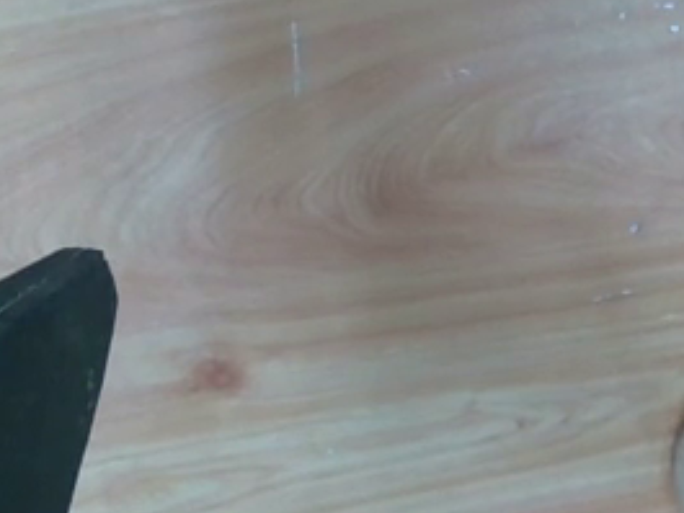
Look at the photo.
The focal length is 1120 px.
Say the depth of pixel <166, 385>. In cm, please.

About 36.6cm.

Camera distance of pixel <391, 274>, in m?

About 0.362m.

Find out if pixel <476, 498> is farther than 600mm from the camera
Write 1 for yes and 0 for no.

0

